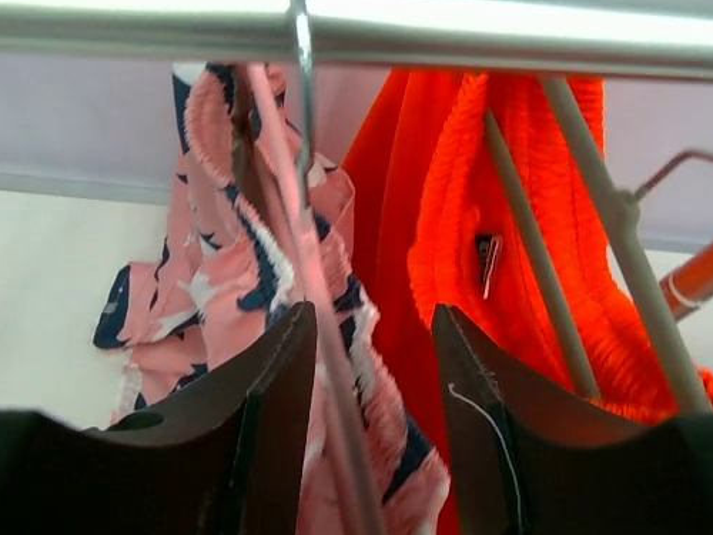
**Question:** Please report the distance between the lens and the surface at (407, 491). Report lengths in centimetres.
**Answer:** 17.7 centimetres.

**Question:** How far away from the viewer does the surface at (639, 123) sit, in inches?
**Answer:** 20.8 inches.

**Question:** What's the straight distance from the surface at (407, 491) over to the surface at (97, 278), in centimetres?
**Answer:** 50.0 centimetres.

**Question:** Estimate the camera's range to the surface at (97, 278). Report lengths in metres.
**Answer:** 0.586 metres.

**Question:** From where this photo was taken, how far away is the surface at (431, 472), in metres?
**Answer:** 0.176 metres.

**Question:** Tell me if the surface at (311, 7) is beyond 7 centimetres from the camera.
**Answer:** Yes.

